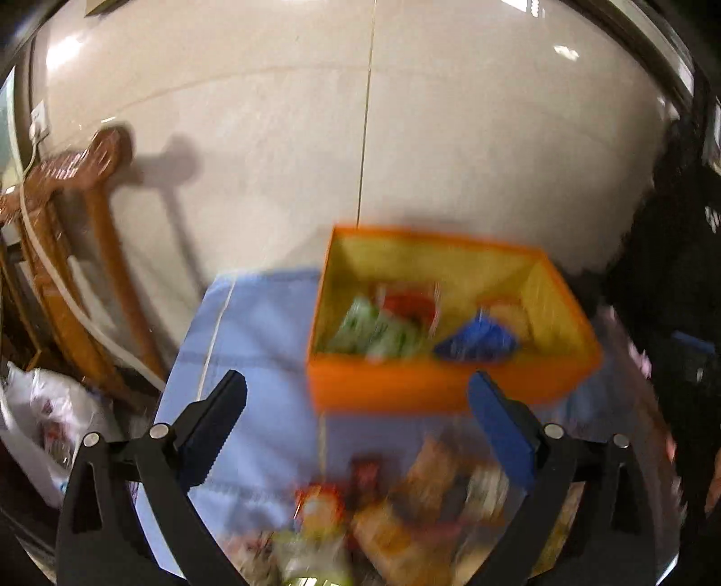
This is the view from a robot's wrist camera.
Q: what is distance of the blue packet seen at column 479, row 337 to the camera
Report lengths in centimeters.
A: Around 35.7 cm.
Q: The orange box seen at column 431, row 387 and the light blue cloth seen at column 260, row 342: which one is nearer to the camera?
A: The orange box.
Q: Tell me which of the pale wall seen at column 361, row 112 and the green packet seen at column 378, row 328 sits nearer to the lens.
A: The pale wall.
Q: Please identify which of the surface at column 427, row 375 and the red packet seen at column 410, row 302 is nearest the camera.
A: The surface at column 427, row 375.
